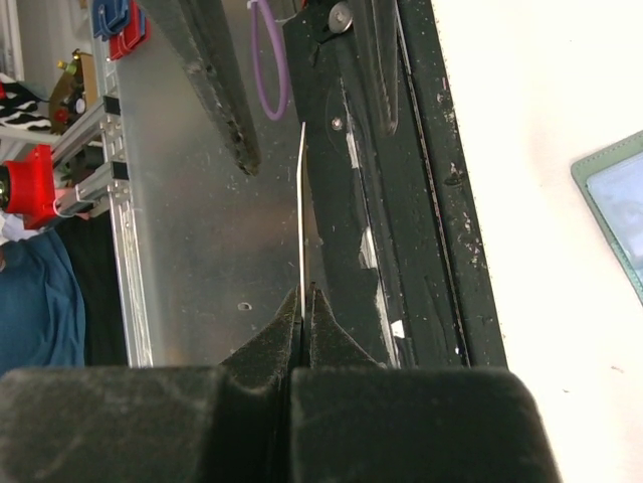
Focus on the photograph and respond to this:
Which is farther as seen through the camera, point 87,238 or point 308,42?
point 87,238

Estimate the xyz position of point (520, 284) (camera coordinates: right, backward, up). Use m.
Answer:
(0.147, -0.293, -0.030)

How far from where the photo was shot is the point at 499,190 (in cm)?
30.0

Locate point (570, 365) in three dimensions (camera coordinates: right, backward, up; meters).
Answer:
(0.173, -0.275, -0.086)

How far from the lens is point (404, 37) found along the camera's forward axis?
346 millimetres

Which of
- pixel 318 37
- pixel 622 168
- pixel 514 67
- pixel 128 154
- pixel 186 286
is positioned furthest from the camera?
pixel 128 154

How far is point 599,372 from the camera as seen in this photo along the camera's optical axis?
10.41 inches

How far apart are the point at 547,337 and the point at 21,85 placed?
2.551 metres

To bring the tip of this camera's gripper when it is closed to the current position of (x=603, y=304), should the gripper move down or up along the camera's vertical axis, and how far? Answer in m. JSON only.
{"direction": "down", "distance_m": 0.021}

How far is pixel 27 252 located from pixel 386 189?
0.913 meters

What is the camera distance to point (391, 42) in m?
0.105

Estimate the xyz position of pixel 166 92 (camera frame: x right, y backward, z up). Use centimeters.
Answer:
(-23.5, -58.2, 22.5)

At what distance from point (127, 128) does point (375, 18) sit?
671 millimetres

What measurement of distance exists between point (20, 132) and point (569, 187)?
2.267 meters

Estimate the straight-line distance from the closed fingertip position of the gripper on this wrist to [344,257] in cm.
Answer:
24.3

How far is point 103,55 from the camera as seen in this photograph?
27.53 inches

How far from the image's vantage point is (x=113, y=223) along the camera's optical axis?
2.293ft

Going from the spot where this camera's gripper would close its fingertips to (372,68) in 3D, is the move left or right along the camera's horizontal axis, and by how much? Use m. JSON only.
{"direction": "right", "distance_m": 0.019}

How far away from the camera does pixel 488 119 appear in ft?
0.995

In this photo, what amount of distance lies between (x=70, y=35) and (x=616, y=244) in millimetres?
2643

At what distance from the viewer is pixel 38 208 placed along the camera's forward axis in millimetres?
811

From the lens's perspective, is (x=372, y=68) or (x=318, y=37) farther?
(x=318, y=37)

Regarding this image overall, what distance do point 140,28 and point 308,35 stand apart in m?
0.354

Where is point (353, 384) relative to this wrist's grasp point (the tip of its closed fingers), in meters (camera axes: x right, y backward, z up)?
(0.008, 0.116, 0.008)

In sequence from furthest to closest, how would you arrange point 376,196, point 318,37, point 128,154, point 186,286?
point 128,154 > point 186,286 > point 318,37 > point 376,196

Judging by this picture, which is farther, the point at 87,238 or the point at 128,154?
the point at 87,238

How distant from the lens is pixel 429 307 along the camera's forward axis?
340 millimetres
